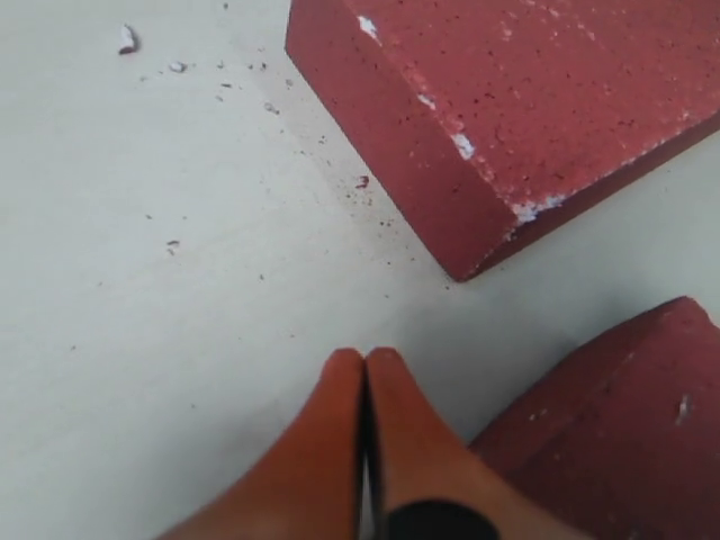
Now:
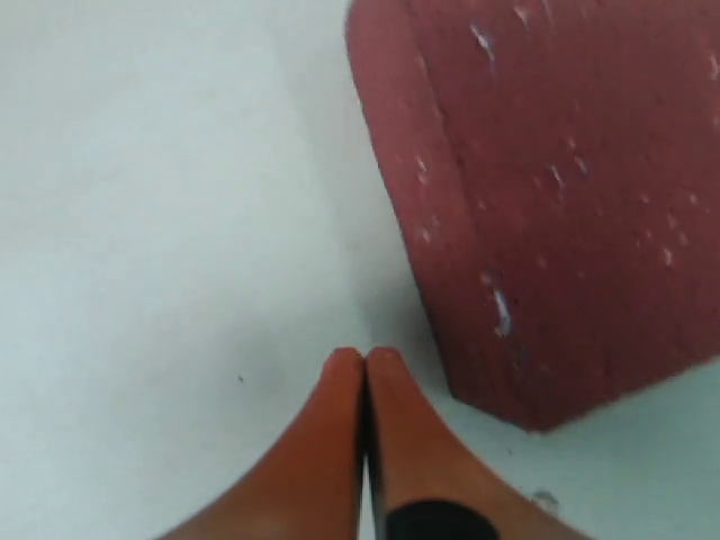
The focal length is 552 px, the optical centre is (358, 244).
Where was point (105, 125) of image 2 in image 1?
out of view
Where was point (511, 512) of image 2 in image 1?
on the gripper
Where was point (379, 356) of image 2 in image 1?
on the gripper
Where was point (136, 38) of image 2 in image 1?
out of view
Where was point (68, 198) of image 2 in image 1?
out of view
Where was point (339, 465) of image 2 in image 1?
on the gripper
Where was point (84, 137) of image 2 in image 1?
out of view
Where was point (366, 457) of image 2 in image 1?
on the gripper
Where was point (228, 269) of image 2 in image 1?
out of view
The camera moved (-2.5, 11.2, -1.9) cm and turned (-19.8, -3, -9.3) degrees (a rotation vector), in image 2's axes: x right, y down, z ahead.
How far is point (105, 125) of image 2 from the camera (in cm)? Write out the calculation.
Match in image 1: out of view, so can't triangulate
Depth ≈ 15.6 cm
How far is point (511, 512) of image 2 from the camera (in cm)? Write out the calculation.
Match in image 1: it moves with the camera, so can't triangulate
Depth ≈ 6.2 cm
